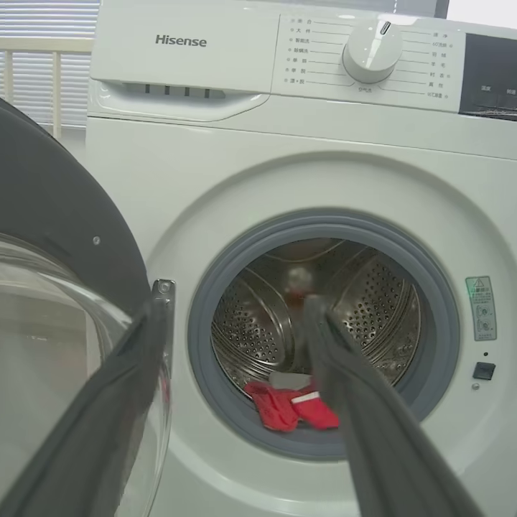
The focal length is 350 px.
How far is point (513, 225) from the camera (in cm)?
36.7
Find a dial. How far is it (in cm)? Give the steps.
Position in the image: (371, 50)
Edges: (348, 37), (395, 63)
Size in pixels = √((395 − 348)² + (63 − 37)²) = 54 px
Physical size ≈ 5.4 cm
Distance = focal length × physical size ÷ size in pixels = 350 × 5.4 ÷ 54 = 35.0 cm
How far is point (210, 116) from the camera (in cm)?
37.9
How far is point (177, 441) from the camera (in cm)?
47.3
